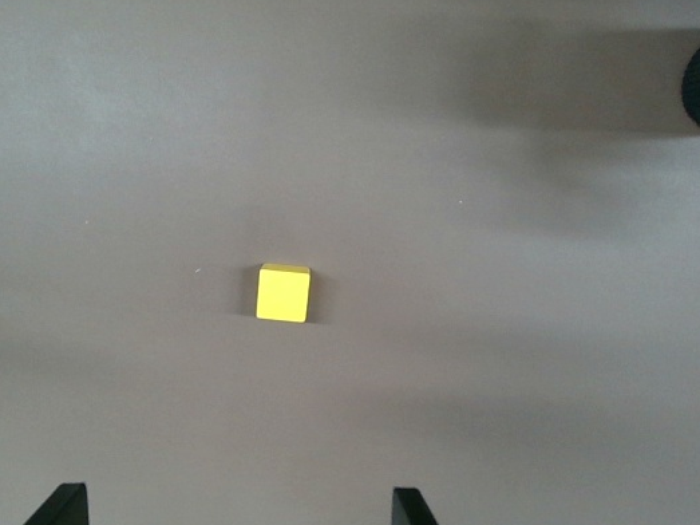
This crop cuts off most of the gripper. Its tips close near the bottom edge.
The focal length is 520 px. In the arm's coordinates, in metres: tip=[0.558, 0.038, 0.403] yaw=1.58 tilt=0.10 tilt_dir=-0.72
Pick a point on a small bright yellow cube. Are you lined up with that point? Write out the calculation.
Small bright yellow cube: pixel (283, 283)
Going straight down, the gripper lands at: (289, 301)
Error right in the picture ≈ -0.006 m
Error up in the picture ≈ 0.019 m
Picture right, in the arm's axes = (cos(yaw), sin(yaw)) = (cos(1.58), sin(1.58)) = (-0.009, 1.000)
Picture up, in the arm's axes = (-sin(yaw), cos(yaw)) = (-1.000, -0.009)
Move = error right × picture right + error up × picture up = -0.006 × (-0.009, 1.000) + 0.019 × (-1.000, -0.009) = (-0.019, -0.006) m
New position = tip + move = (0.558, 0.038) + (-0.019, -0.006) = (0.539, 0.032) m
Length of the move = √((-0.019)² + (-0.006)²) = 0.01992 m
Lined up (within 0.02 m)? 0.01992 < 0.02, so yes
